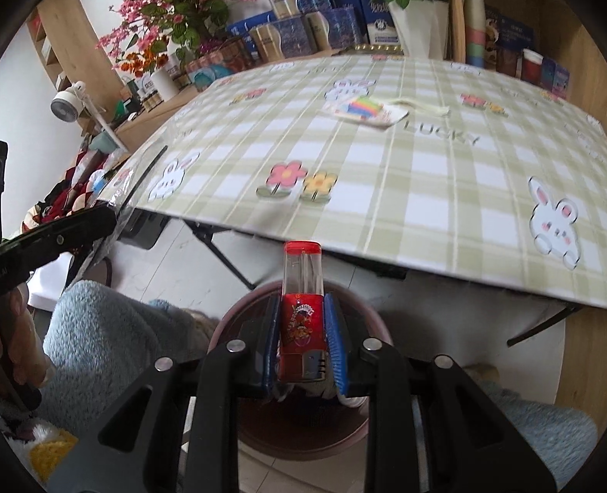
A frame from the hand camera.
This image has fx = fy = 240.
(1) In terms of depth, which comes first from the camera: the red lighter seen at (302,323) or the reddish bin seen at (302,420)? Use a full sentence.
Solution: From the camera's viewpoint, the closer of the red lighter seen at (302,323) and the reddish bin seen at (302,420) is the red lighter.
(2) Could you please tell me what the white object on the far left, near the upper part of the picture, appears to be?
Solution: It appears to be a white lamp with a rounded head.
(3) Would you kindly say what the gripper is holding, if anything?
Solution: It is holding a small red container with a clear upper section.
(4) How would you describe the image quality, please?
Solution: Well lit but slightly soft, with wide-angle distortion.
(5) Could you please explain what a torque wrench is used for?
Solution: It is used to tighten a bolt or nut to a specific torque.
